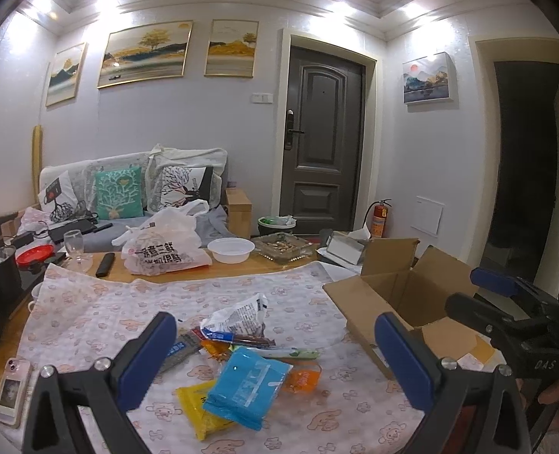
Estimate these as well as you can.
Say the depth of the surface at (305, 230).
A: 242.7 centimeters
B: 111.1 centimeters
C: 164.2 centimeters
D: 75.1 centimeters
A
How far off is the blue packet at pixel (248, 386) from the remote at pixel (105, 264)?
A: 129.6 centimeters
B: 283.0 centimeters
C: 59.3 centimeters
C
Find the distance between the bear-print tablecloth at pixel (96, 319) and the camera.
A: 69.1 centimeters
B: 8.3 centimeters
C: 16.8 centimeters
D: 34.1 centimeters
D
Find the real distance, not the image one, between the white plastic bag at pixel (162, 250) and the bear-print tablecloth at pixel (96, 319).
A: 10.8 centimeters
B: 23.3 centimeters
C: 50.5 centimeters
B
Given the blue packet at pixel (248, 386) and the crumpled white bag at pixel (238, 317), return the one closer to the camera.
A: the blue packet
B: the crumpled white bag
A
